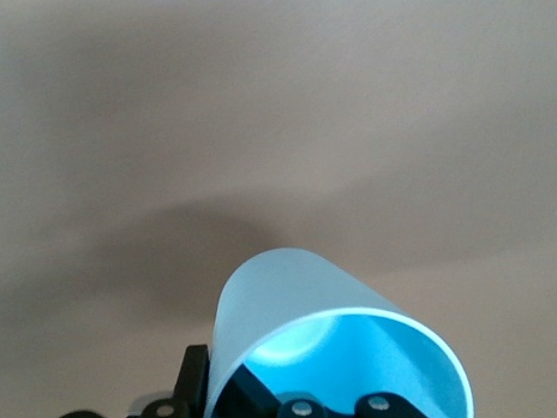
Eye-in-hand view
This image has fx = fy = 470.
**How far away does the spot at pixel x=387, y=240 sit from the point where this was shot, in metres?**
0.258 m

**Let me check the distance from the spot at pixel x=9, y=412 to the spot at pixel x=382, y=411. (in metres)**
0.276 m

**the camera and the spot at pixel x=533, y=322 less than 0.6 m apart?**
yes

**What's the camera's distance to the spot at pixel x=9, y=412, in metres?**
0.286 m

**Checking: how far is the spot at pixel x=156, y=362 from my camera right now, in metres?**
0.280 m

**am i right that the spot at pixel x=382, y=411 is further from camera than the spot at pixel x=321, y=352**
no

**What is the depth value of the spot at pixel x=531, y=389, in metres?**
0.322 m

